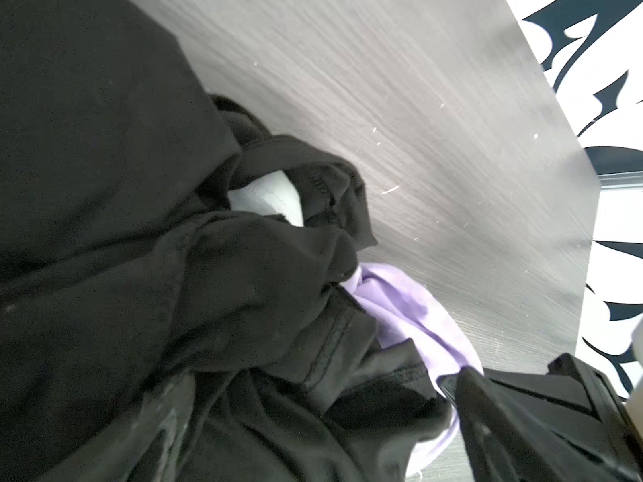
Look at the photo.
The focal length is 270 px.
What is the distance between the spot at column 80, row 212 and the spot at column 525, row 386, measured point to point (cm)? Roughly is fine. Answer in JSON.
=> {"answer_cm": 24}
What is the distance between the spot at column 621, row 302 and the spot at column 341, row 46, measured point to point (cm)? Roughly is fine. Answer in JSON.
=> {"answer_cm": 84}
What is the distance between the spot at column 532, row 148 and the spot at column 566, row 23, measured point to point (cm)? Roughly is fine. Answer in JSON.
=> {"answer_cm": 18}
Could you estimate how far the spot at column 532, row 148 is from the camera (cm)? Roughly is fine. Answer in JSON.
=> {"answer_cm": 44}
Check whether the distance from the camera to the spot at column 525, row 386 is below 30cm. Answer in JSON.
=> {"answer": true}
